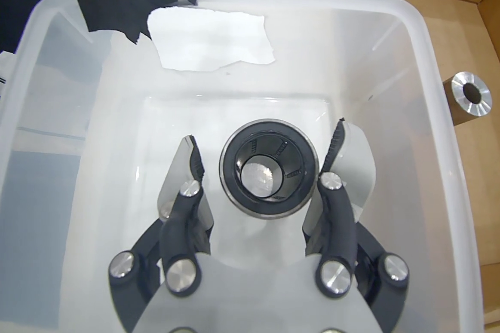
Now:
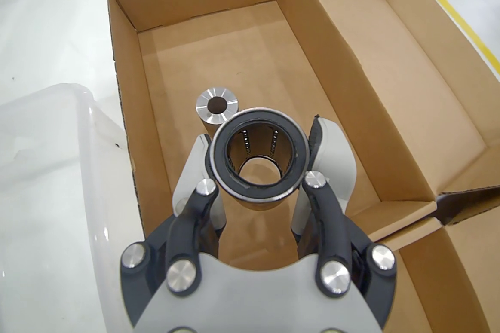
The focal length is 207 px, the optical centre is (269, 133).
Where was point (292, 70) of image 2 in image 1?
[492, 84]
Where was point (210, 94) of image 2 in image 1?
[463, 78]
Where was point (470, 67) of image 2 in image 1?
out of view
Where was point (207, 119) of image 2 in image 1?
[465, 106]
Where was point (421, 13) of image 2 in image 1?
out of view
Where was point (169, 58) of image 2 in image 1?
hidden
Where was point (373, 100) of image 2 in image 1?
out of view
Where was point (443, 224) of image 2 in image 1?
out of view
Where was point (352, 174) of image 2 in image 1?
moved
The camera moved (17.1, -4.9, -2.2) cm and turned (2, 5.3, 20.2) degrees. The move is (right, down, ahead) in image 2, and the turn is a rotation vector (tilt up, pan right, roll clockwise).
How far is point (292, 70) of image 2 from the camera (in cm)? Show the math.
In image 1: (492, 84)
Lens distortion: too large to triangulate
Depth ≈ 25.9 cm
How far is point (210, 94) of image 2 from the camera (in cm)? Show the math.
In image 1: (463, 78)
Lens distortion: too large to triangulate
Depth ≈ 18.7 cm
